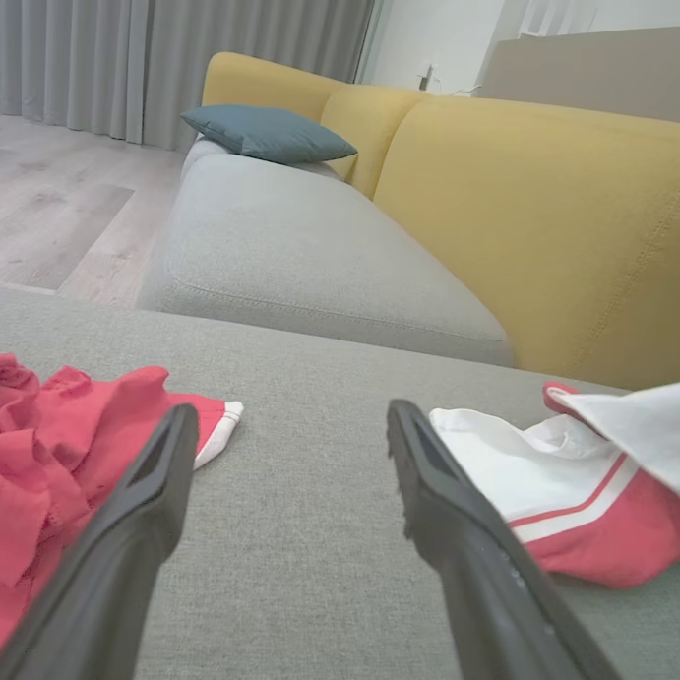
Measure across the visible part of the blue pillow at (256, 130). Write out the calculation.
Real size: about 64.7 cm
Opposite edges: (181, 115), (355, 151)
Size in pixels = sqrt((355 - 181)^2 + (151 - 115)^2) = 178 px
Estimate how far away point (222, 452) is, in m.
0.29
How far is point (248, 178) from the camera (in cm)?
113.8
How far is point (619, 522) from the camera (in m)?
0.27
